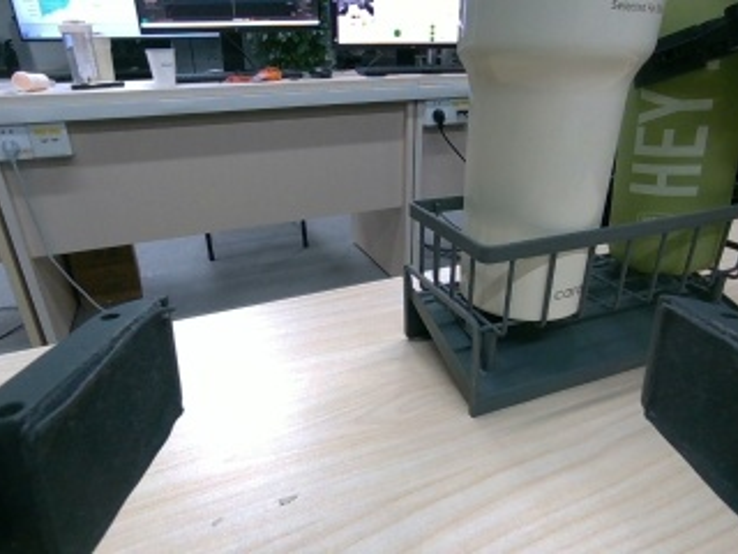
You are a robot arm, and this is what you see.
Of the cream tumbler at pixel (x=545, y=148) and the green bottle at pixel (x=683, y=162), the one nearer the lens is the cream tumbler.
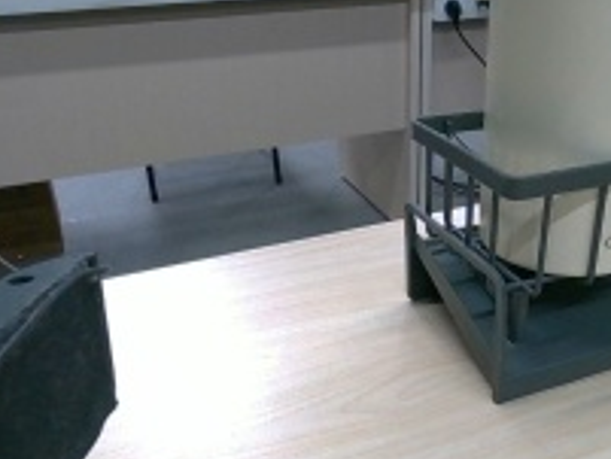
Of the spot at (x=92, y=144) and the spot at (x=387, y=393), the one nearer the lens is the spot at (x=387, y=393).
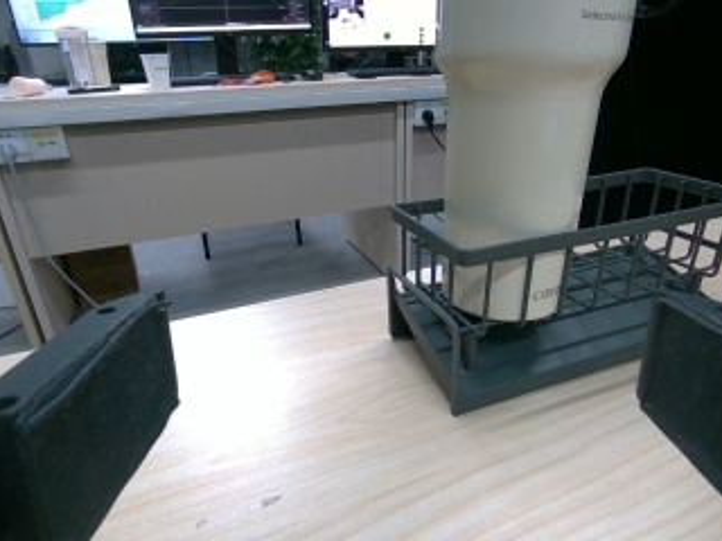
Of the spot at (x=19, y=228) and the spot at (x=605, y=517), the one nearer the lens is the spot at (x=605, y=517).
